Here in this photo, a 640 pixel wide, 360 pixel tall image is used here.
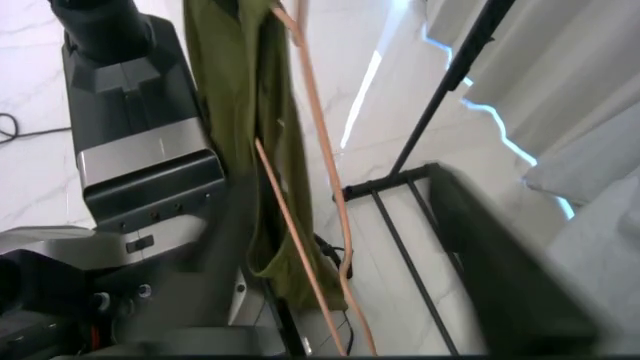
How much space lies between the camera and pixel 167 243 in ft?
1.083

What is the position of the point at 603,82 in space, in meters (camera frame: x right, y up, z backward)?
(0.874, 0.297, -0.974)

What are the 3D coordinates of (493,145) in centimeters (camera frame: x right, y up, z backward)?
(70.9, 13.8, -129.8)

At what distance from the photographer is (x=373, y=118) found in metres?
1.278

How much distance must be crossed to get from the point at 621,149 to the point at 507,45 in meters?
0.797

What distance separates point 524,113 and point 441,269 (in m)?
0.712

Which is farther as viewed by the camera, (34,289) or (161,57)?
(161,57)

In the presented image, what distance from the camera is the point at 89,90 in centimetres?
39.7

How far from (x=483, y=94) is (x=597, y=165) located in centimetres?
82.6

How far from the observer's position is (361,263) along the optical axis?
3.234ft

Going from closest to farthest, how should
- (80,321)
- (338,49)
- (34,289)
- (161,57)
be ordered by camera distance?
(34,289)
(80,321)
(161,57)
(338,49)

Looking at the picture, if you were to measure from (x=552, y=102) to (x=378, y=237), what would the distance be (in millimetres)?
784

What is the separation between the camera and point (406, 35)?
5.096 ft

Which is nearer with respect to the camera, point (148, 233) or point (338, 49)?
point (148, 233)

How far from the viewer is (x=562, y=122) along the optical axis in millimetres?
1117

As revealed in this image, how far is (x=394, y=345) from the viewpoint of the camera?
88.2 cm

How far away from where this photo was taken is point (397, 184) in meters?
1.133

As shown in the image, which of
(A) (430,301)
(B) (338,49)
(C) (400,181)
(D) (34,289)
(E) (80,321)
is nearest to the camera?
(D) (34,289)

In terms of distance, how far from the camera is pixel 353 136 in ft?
4.009

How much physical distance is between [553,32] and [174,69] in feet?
4.024

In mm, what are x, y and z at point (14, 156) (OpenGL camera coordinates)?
(-946, 71, -983)

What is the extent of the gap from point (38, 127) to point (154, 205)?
3.330 feet

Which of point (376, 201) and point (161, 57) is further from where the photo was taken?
point (376, 201)
